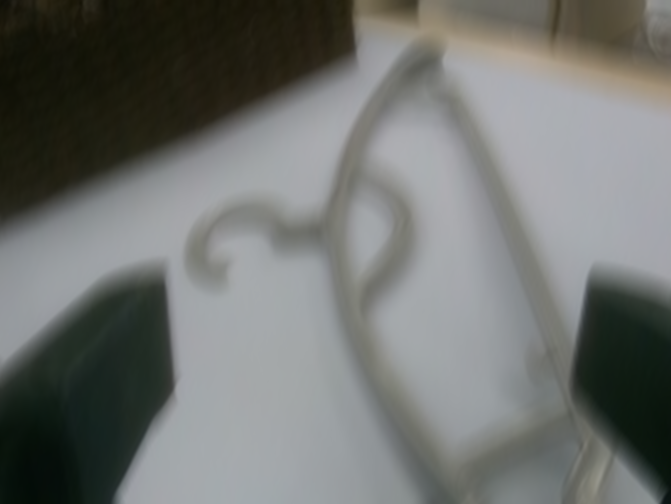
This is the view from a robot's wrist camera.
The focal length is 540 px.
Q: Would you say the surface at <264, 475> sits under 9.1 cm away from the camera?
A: nope
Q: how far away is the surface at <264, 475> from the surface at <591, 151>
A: Looks like 28.4 cm.
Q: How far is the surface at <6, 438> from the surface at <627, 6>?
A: I get 212.1 cm.
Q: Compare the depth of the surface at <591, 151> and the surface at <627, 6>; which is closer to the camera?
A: It's the surface at <591, 151>.
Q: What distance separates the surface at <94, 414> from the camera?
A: The camera is 6.9 cm from the surface at <94, 414>.
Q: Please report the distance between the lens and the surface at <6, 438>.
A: Close to 6.4 cm.
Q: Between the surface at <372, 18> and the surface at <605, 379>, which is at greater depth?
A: That's the surface at <372, 18>.
